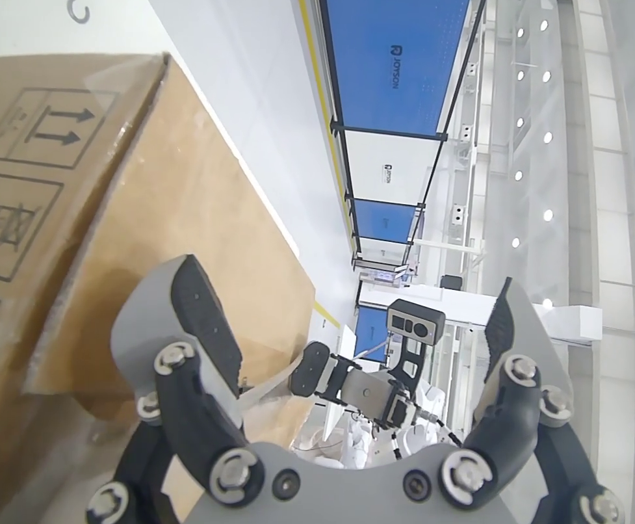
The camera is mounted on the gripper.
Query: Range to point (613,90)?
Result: Around 4426 mm.
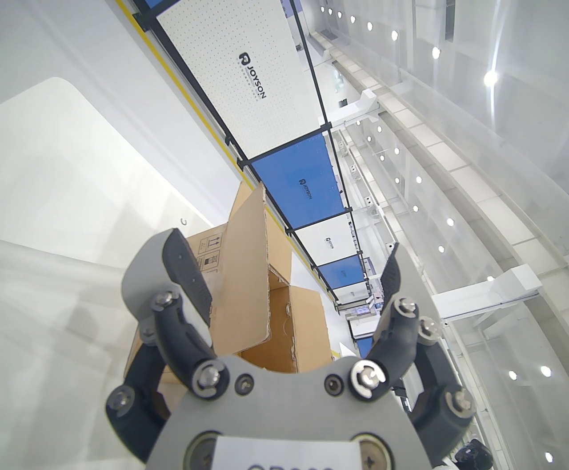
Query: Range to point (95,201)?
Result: Around 336 mm.
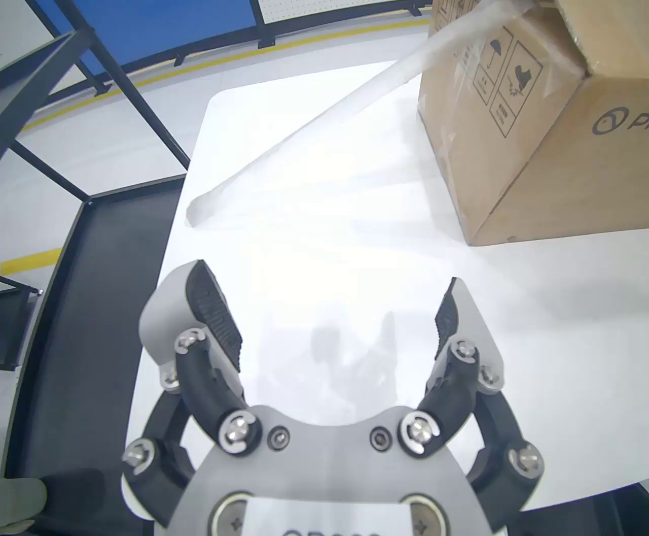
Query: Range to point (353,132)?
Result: Around 340 mm.
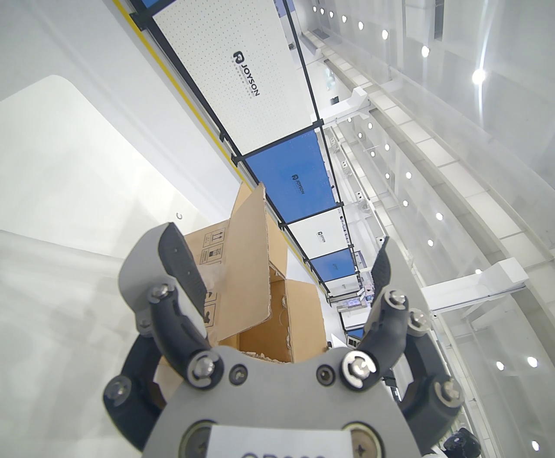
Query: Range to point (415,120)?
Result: Around 5963 mm.
